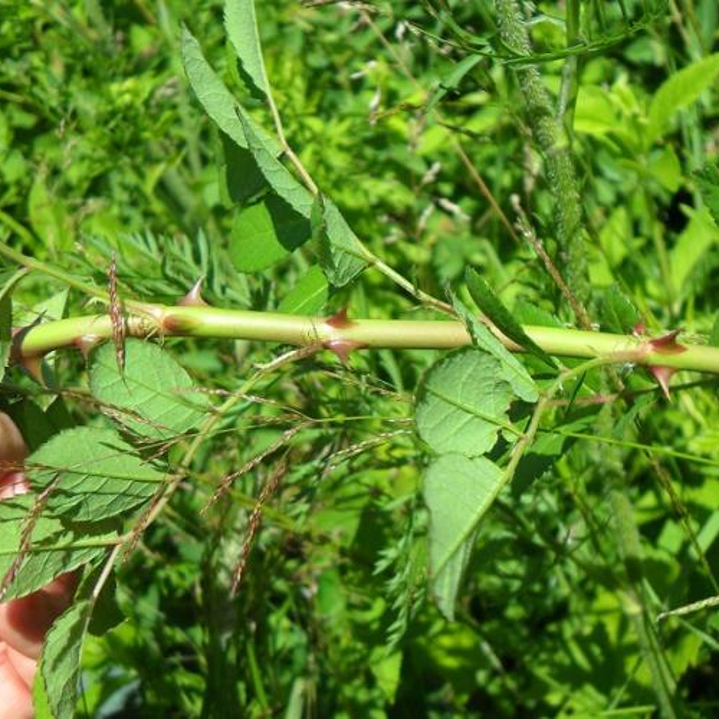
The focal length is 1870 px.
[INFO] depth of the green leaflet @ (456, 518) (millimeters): 325
